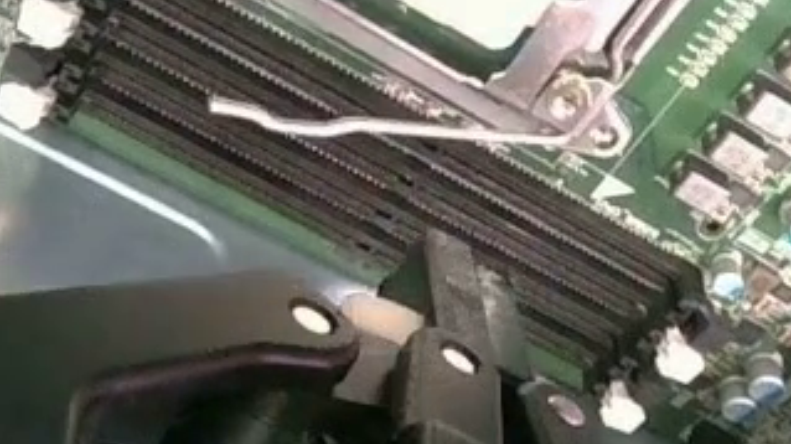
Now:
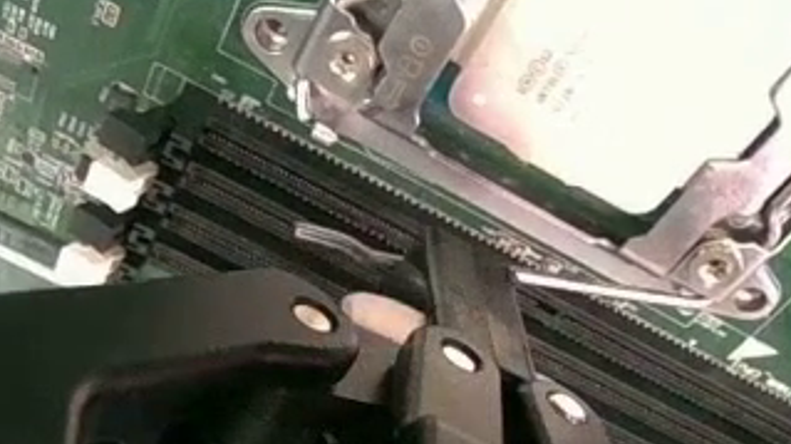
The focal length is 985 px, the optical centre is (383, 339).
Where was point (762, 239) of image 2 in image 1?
[607, 75]
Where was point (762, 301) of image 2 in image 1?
[615, 139]
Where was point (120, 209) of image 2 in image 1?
[50, 47]
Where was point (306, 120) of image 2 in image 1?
out of view
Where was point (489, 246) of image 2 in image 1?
[378, 92]
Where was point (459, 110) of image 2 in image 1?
out of view
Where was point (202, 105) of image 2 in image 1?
out of view
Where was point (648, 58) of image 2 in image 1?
out of view
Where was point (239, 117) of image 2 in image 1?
out of view
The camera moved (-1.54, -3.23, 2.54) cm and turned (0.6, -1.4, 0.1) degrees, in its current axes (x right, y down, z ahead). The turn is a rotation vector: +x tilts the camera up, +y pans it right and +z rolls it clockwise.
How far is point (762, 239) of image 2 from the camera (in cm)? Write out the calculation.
Same point in image 1: (607, 75)
Lens distortion: small
With the camera's turn undone = (607, 75) rotated by (-0.6, 1.4, -0.1) degrees = (631, 84)
Parallax in y = 84 - 239 = -155 px
Pixels from centre = 84 - 339 = -255 px
Depth = (focal length · move down - pixels from centre · move ahead) / parallax = (985 · (-3.23) - (-255) · 2.54) / (-155) = (-3181.55 - (-647.7)) / (-155) = -2533.85 / (-155) = 16.3 cm
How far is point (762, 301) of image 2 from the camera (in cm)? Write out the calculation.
Same point in image 1: (615, 139)
Lens distortion: small
With the camera's turn undone = (615, 139) rotated by (-0.6, 1.4, -0.1) degrees = (640, 148)
Parallax in y = 148 - 301 = -153 px
Pixels from centre = 148 - 339 = -191 px
Depth = (focal length · move down - pixels from centre · move ahead) / parallax = (985 · (-3.23) - (-191) · 2.54) / (-153) = (-3181.55 - (-485.14)) / (-153) = -2696.41 / (-153) = 17.6 cm
